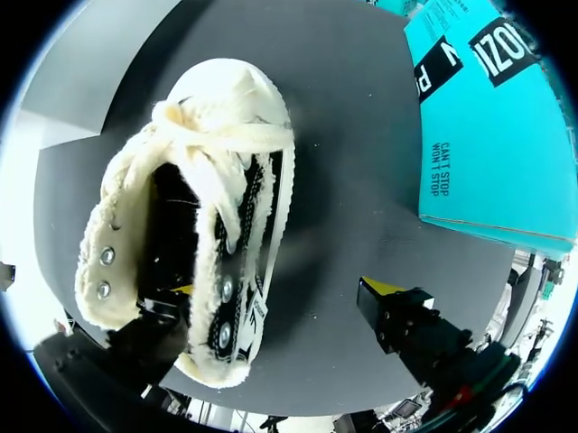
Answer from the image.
Measured from the camera, the spot at x=325, y=179 is one hundred forty-four millimetres away.
From the viewpoint of this photo, the spot at x=413, y=197 is one hundred fifty millimetres away.
As the crow flies, the spot at x=266, y=364 to the spot at x=326, y=232 is one hundred fifty-six millimetres.
The camera sees the spot at x=326, y=232 at a depth of one hundred forty-seven millimetres.
The estimated depth of the spot at x=409, y=100 from the camera is one hundred forty-three millimetres.
The camera is separated from the spot at x=261, y=344 by one hundred fifty-two millimetres.
